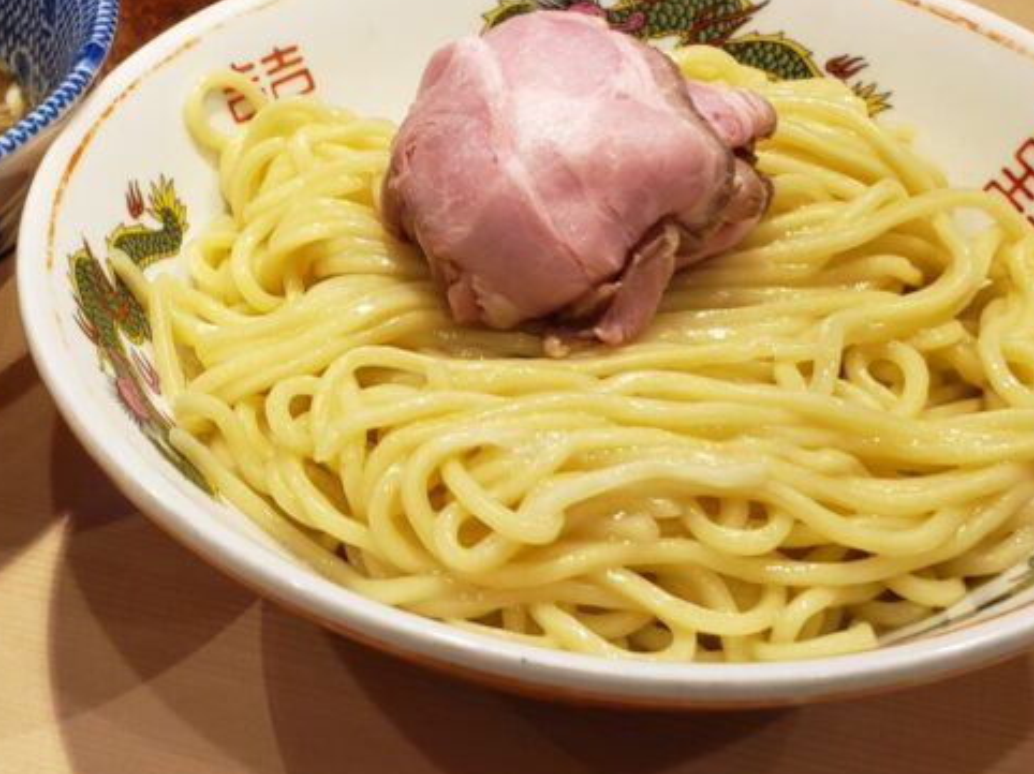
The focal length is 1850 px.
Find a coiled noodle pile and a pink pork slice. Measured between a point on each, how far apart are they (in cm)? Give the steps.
Coiled noodle pile: at (668, 436), depth ≈ 33.0 cm
Pink pork slice: at (571, 174), depth ≈ 33.4 cm
Offset across the image ≈ 5.0 cm
Depth offset = 33.4 - 33.0 = 0.4 cm
Straight-line distance = √(offset across the image² + depth offset²) = √(5.0² + 0.4²) = 5.0 cm
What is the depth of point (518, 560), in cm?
31.7
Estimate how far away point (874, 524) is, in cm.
31.9
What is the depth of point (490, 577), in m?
0.314
